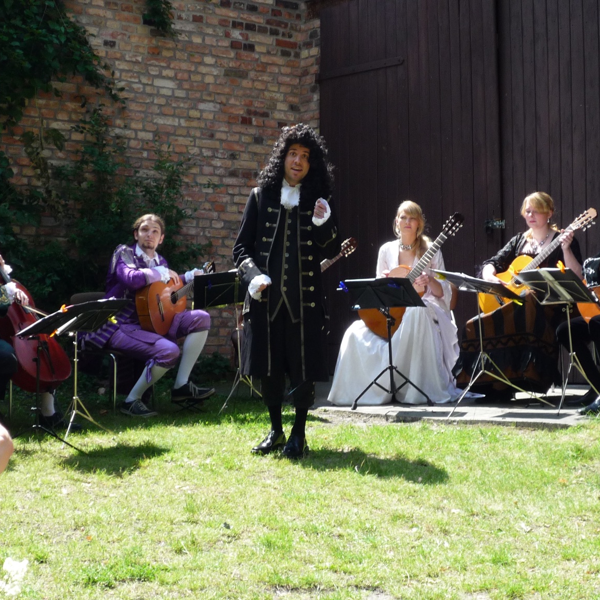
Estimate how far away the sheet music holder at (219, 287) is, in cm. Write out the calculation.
Endpoints: (193, 296), (246, 286)
Actual span: about 34.5 cm
Span in the image = sqrt((246 - 193)^2 + (296 - 286)^2) = 54 px
Focal length: about 950 px
Distance from the camera = focal length * actual span / span in the image = 950 * 34.5 / 54 = 606.9 cm
